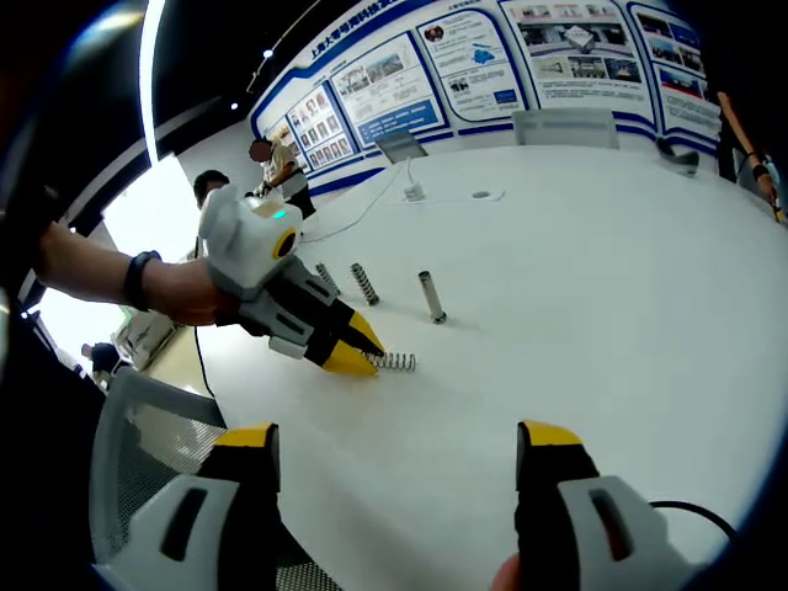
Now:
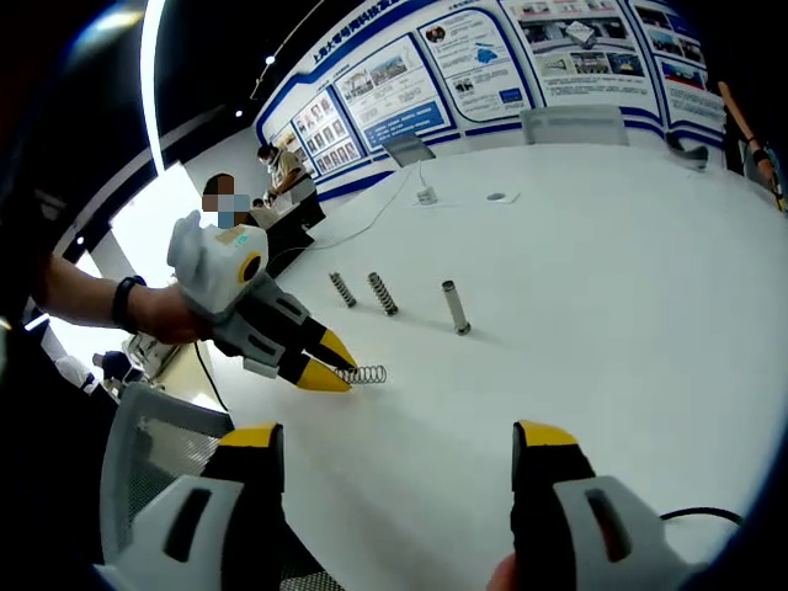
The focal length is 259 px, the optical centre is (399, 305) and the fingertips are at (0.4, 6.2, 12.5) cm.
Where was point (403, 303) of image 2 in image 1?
[384, 293]
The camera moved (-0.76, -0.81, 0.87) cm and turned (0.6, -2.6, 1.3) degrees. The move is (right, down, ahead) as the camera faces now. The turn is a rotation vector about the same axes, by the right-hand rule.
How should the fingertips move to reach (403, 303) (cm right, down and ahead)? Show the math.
Same point in image 1: (384, 293)
Lens distortion: small
Corrected for the turn = (384, 293) rotated by (-0.6, 2.6, -1.3) degrees = (396, 296)
Parallax in x = 396 - 403 = -7 px, too small to triangulate
Depth ≈ 32.2 cm
Right of the camera = (x - centre x) * depth / focal length = (403 - 399) * 32.2 / 259 = 0.5 cm
Down from the camera = (y - centre y) * depth / focal length = (303 - 305) * 32.2 / 259 = -0.2 cm
From the fingertips = (right, down, depth) - fingertips = (0.5, -0.2, 32.2) - (0.4, 6.2, 12.5) = (0.1, -6.4, 19.7) cm
Is that point where the fingertips would close? no
